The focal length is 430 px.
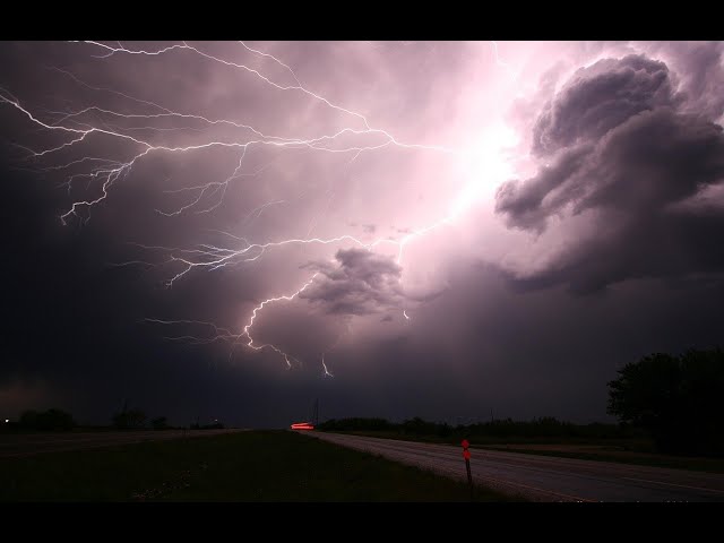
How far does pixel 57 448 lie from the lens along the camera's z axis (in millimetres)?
22516

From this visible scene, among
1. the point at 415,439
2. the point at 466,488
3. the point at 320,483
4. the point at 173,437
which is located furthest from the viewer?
the point at 415,439

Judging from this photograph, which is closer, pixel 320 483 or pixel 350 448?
pixel 320 483

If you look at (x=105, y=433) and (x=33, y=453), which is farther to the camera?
(x=105, y=433)

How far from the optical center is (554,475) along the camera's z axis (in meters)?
15.9

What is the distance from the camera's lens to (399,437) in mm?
69750

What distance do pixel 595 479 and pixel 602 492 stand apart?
3.86 metres

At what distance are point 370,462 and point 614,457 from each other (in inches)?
578

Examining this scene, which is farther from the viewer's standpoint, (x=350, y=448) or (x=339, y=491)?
(x=350, y=448)

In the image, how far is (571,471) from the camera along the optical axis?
1761 centimetres

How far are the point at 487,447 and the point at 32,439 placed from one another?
1389 inches

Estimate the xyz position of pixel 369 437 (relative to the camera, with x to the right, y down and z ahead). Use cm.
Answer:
(116, 2616, 6831)

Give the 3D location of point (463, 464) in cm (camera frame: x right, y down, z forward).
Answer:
(492, 937, 2103)

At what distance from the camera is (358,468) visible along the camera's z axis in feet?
62.8

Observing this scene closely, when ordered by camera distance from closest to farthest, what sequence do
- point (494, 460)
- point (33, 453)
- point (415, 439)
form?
point (33, 453)
point (494, 460)
point (415, 439)

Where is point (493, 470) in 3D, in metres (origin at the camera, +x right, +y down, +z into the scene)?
(5.51, 8.29, 18.08)

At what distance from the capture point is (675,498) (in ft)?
34.4

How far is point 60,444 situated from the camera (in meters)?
26.5

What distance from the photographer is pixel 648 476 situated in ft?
50.6

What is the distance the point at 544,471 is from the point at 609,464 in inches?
228

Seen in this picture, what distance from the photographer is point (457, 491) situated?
11016 millimetres

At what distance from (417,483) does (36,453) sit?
57.0ft

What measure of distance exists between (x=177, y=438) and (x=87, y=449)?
25.1 m
